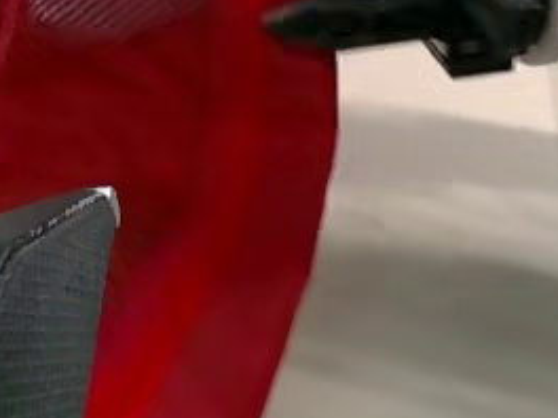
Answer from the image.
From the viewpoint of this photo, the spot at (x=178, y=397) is 26.9 cm away.
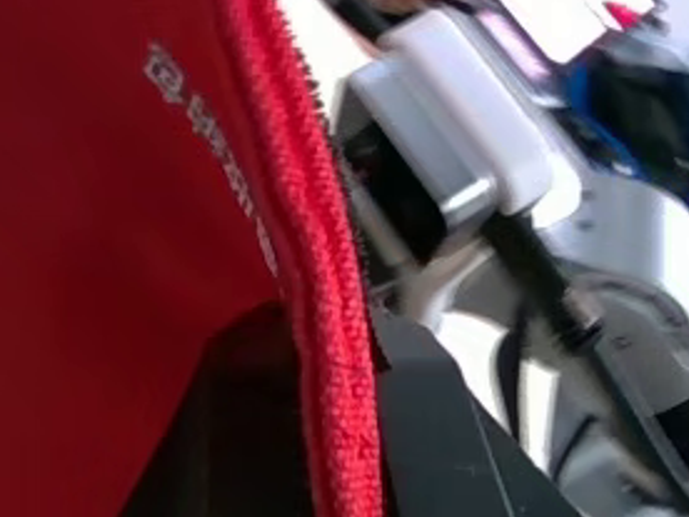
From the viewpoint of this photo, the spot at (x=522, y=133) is 19.6 cm away.
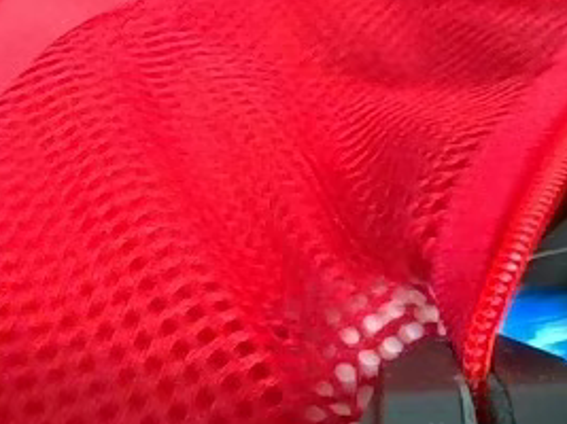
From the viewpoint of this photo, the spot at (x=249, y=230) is 13.0 cm away.
